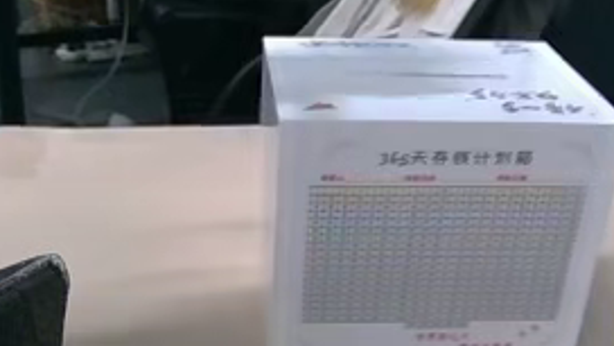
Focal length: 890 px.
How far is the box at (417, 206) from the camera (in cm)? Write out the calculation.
Real size ≈ 15.6 cm
Edges: (272, 206), (608, 206)
Size in the image = 608 − 272 = 336 px
Distance from the camera = focal length × real size ÷ size in the image = 890 × 15.6 ÷ 336 = 41.3 cm
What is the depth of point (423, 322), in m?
0.443
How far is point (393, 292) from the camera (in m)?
0.438
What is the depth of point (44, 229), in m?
0.559
